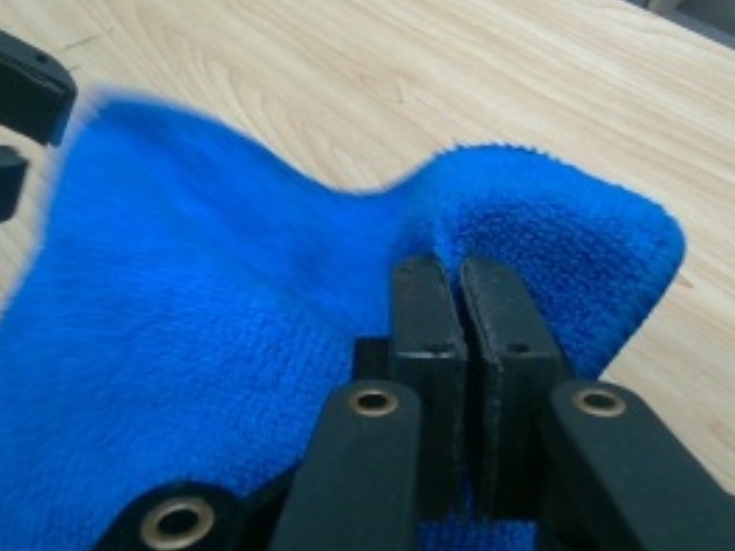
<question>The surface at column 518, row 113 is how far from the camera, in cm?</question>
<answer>Roughly 32.3 cm from the viewpoint.</answer>
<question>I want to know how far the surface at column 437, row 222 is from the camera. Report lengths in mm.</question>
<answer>Looks like 126 mm.</answer>
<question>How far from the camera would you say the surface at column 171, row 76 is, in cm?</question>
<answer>The camera is 33.9 cm from the surface at column 171, row 76.</answer>
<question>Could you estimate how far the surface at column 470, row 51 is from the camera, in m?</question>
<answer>Its depth is about 0.356 m.</answer>
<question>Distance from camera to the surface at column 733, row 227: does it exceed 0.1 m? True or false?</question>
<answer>True</answer>
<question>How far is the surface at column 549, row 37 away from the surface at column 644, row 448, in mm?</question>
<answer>About 357 mm.</answer>
